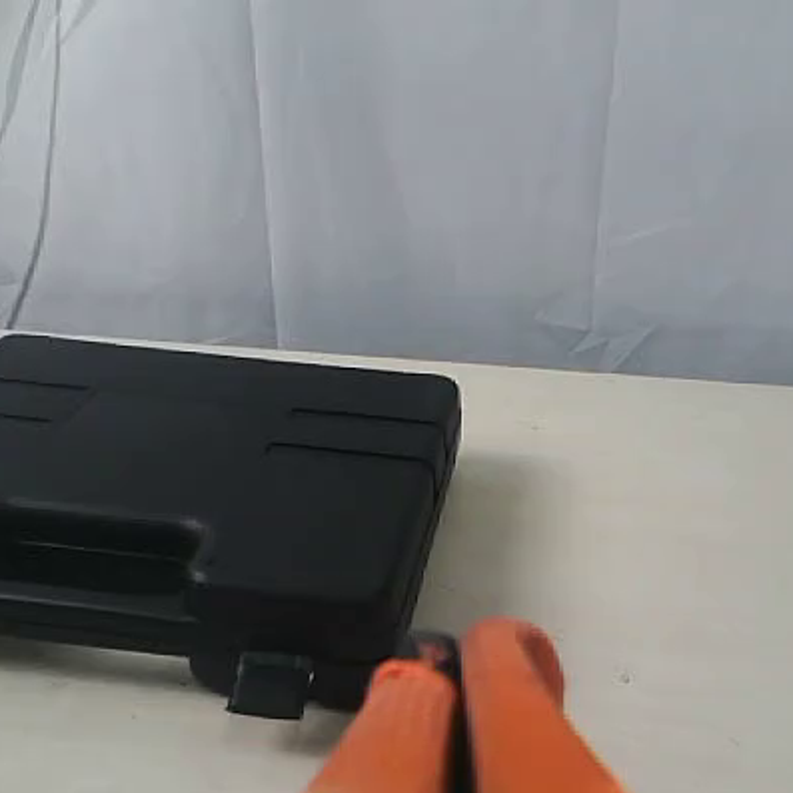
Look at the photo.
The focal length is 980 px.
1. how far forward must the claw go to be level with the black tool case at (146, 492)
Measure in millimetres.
Around 268 mm to go.
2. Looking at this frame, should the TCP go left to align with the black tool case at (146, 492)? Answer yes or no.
Yes
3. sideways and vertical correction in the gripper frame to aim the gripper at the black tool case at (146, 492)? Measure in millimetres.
Go 125 mm left and 88 mm down.
